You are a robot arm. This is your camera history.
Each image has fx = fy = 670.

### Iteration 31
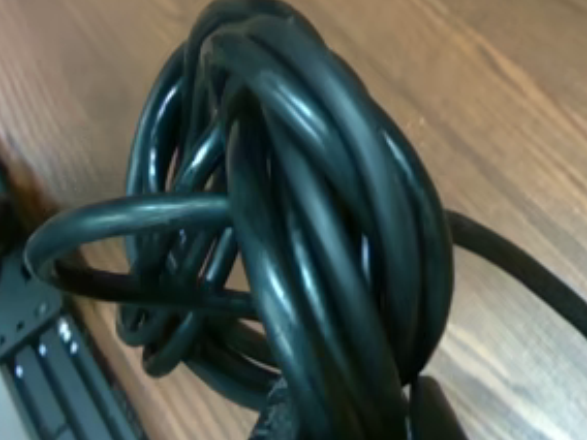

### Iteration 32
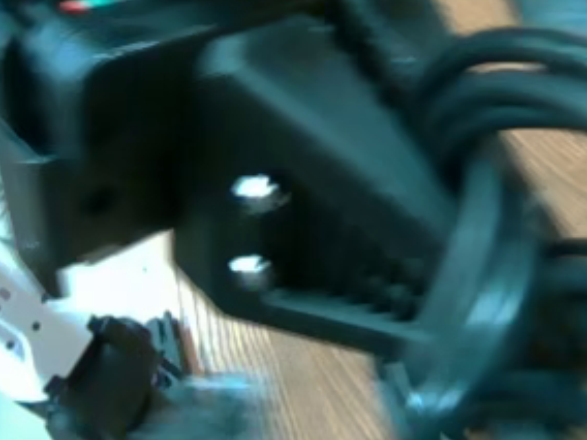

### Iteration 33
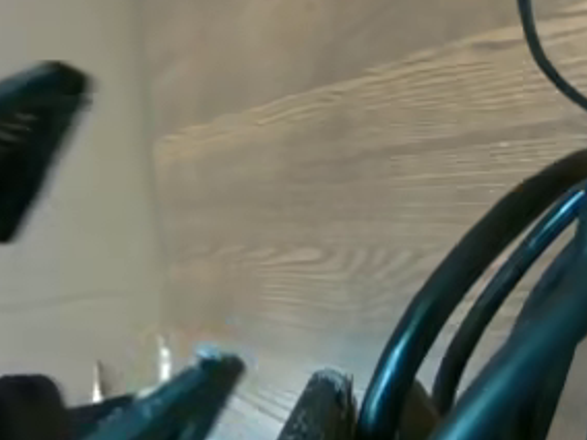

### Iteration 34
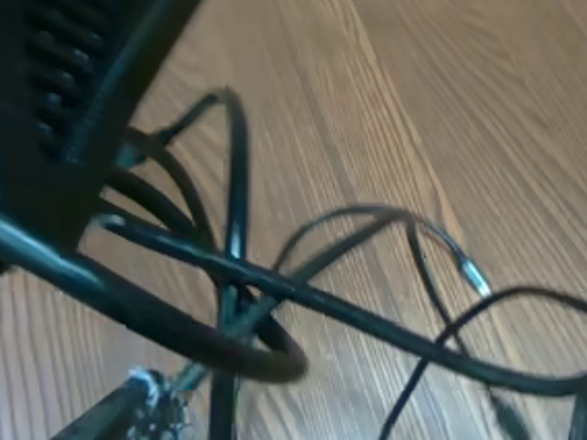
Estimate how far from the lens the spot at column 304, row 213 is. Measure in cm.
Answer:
54.9 cm.
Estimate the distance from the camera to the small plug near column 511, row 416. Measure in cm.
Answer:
46.9 cm.
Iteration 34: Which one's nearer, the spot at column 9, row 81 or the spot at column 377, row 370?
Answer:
The spot at column 9, row 81.
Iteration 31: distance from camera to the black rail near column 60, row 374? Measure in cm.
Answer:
48.4 cm.
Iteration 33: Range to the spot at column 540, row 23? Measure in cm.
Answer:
43.3 cm.
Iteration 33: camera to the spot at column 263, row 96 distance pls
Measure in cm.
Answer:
76.4 cm.
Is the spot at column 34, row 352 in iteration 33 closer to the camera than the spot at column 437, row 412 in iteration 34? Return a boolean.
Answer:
False
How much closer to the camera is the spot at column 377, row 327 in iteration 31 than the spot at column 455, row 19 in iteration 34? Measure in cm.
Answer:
55.7 cm.
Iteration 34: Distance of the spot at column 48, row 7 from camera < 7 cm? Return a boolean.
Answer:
False
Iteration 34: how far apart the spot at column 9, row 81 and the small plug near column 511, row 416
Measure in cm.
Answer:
44.6 cm.
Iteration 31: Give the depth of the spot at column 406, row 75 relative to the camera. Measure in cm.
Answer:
52.1 cm.
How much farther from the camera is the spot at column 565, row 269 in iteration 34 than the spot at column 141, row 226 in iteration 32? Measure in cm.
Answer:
38.1 cm.
